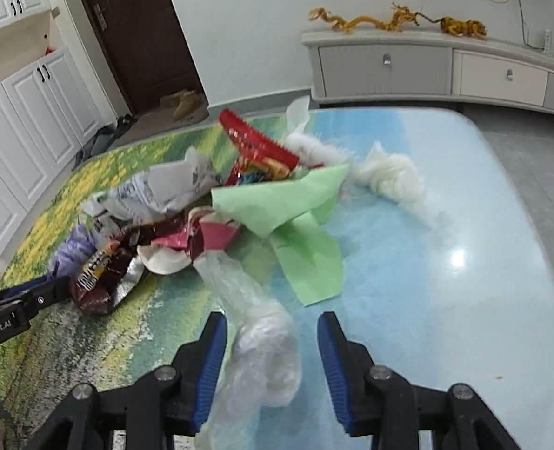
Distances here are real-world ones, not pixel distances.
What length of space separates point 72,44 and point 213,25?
133.2cm

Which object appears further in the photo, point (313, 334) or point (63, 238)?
point (63, 238)

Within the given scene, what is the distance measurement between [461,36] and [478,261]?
1361 millimetres

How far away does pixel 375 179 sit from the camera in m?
0.187

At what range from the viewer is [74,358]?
0.488 feet

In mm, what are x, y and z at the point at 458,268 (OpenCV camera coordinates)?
(105, 23, 140)

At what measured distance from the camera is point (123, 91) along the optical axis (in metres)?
1.990

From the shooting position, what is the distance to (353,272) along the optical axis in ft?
0.509

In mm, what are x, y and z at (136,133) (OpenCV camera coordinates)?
(-990, -666, 1780)

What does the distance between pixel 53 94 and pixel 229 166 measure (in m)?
2.127

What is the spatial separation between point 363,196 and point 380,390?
14.9 centimetres

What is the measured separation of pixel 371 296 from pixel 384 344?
28 millimetres

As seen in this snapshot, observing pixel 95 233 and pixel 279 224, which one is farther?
pixel 95 233

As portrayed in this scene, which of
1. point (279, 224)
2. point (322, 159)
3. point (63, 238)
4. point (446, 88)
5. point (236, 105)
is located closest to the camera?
point (279, 224)

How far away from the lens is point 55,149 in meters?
1.507

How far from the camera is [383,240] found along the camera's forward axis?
0.165 metres

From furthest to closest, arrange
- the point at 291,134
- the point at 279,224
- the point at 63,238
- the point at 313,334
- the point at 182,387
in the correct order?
the point at 63,238, the point at 291,134, the point at 279,224, the point at 313,334, the point at 182,387

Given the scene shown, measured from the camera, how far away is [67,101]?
1.555 metres

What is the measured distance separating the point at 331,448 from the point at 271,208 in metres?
0.124

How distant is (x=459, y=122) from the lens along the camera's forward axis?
0.243m

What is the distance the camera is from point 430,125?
246mm

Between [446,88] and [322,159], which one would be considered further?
[446,88]

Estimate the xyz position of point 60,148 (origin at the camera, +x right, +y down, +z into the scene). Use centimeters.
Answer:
(-152.5, -57.9, 155.0)
